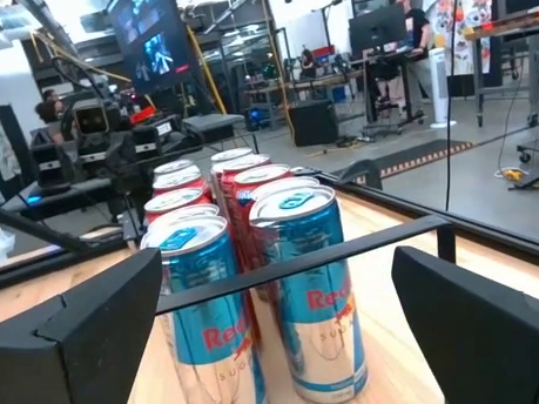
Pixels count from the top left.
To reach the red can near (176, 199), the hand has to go left.
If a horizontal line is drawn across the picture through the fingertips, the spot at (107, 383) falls below it.
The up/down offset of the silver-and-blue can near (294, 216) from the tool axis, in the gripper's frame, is 31 mm down.
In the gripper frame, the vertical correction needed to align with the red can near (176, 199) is 66 mm down.
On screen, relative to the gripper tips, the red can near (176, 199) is higher.
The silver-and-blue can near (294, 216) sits 108 mm from the gripper's fingertips.
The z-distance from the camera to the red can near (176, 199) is 339 mm.
